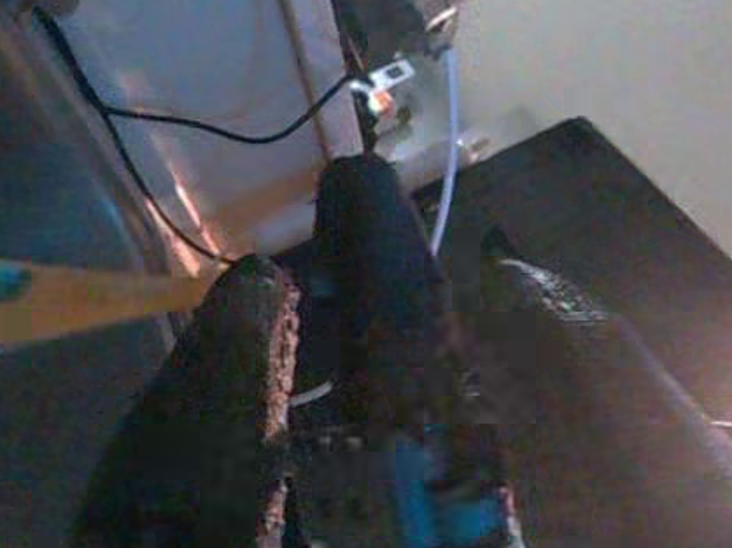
Of the point at 277,49 and the point at 543,534, the camera is farther from the point at 277,49.
The point at 251,295 is at a depth of 3.4 in.
The distance between the lens and the point at 643,480 is 2.5 in.
The scene depth at the point at 615,454 is 2.6 in.
Of the point at 223,422 and the point at 438,32, the more distant from the viewpoint is the point at 438,32.
